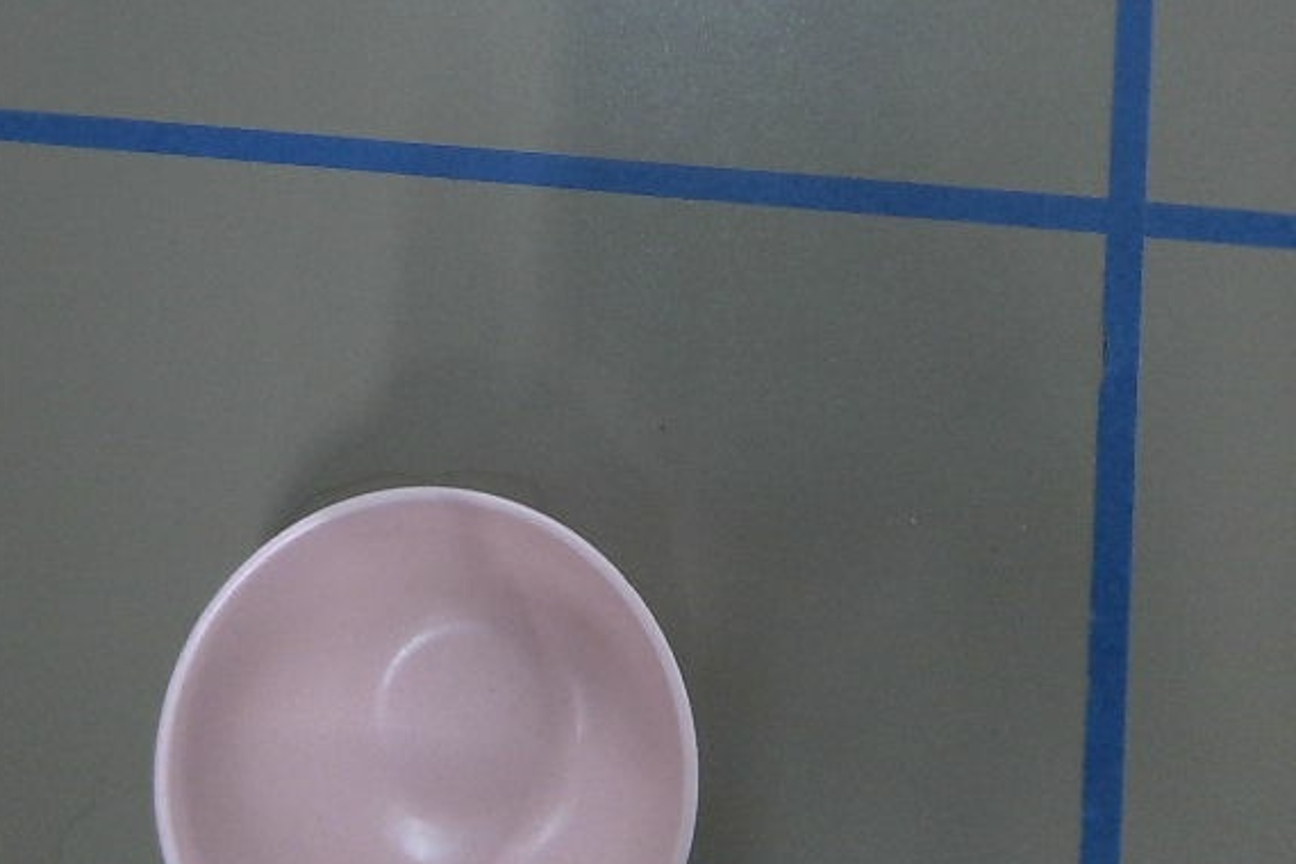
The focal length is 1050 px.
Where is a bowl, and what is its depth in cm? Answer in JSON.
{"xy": [428, 696], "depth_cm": 28.5}
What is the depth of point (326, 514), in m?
0.241
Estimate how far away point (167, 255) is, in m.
0.313
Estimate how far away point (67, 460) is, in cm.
30.6
